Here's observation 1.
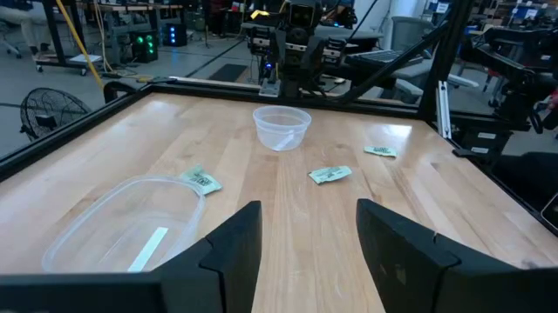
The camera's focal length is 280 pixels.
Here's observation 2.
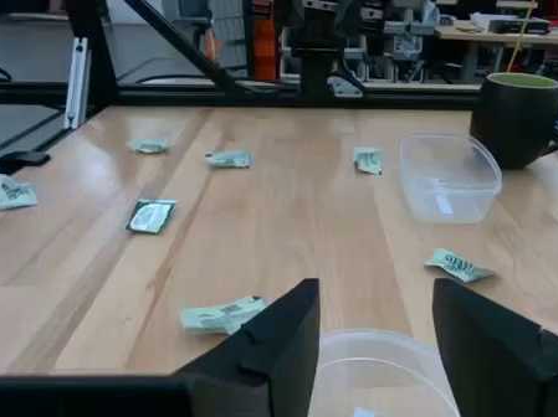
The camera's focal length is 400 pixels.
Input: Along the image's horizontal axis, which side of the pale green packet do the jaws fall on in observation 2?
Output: Left.
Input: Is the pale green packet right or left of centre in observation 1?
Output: Left.
